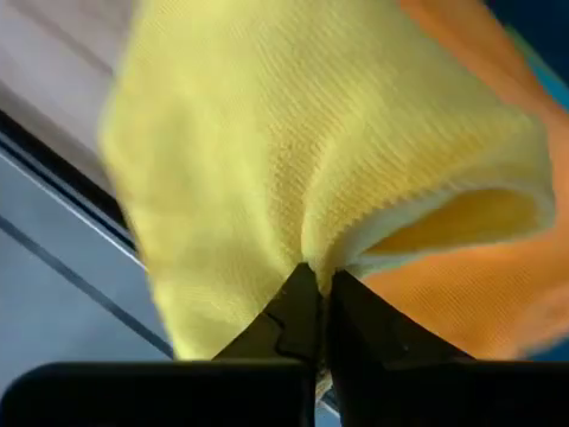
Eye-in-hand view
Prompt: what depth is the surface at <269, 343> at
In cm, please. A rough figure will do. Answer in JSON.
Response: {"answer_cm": 6}

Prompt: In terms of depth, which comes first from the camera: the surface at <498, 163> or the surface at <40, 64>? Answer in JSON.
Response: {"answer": "surface at <498, 163>"}

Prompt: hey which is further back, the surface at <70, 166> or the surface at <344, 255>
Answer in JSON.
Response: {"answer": "surface at <70, 166>"}

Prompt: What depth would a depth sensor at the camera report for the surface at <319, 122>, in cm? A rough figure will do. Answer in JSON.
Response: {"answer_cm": 11}

